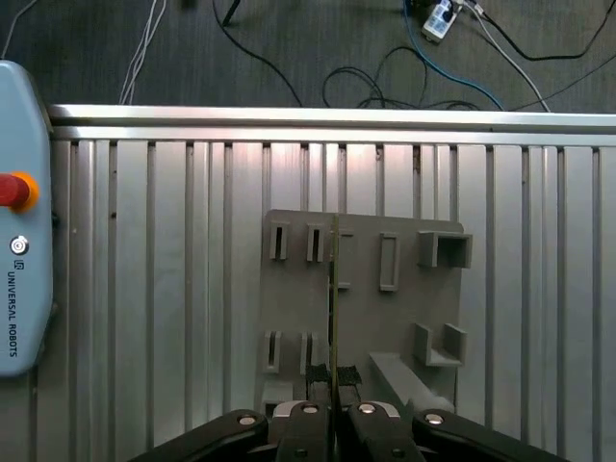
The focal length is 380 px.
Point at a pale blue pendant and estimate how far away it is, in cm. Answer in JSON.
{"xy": [19, 221], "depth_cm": 35.0}
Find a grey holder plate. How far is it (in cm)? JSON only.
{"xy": [361, 319], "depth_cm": 39.3}
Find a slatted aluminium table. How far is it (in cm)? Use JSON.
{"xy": [145, 290], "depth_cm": 39.3}
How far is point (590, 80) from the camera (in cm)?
128.9
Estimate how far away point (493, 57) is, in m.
1.262
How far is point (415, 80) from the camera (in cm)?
124.7
